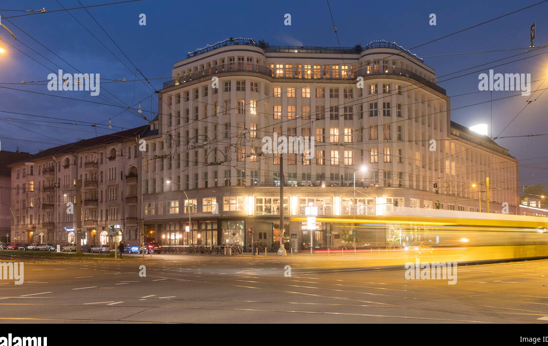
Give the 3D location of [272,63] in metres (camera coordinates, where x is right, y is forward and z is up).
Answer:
(-0.24, 63.57, 14.00)

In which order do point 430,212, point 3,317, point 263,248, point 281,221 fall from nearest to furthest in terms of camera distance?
1. point 3,317
2. point 430,212
3. point 281,221
4. point 263,248

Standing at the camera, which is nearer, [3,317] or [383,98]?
[3,317]

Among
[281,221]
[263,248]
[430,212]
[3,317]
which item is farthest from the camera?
[263,248]

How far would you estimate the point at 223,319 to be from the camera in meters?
10.1

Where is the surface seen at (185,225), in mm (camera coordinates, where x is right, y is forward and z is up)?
(-11596, 65299, -6807)

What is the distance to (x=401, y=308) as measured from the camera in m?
11.7

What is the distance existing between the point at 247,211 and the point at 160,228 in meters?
15.4

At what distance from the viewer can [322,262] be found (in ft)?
115

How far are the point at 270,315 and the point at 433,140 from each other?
60.0 metres

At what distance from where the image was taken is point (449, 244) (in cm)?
2721

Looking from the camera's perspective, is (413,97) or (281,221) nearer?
(281,221)

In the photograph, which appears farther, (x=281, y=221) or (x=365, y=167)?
(x=365, y=167)

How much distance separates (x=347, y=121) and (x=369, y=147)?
4451 mm

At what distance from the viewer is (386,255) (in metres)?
29.8

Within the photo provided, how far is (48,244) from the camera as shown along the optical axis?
80041 mm

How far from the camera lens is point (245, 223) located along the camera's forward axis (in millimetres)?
59645

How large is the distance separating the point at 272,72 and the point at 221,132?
10100 mm

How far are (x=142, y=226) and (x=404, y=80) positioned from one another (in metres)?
39.9

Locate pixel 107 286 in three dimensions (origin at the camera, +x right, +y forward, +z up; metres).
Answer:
(-6.05, 18.25, -4.12)

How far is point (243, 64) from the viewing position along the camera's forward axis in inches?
2417

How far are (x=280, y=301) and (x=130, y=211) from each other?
6347 centimetres

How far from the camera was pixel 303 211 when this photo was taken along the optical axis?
6034 cm
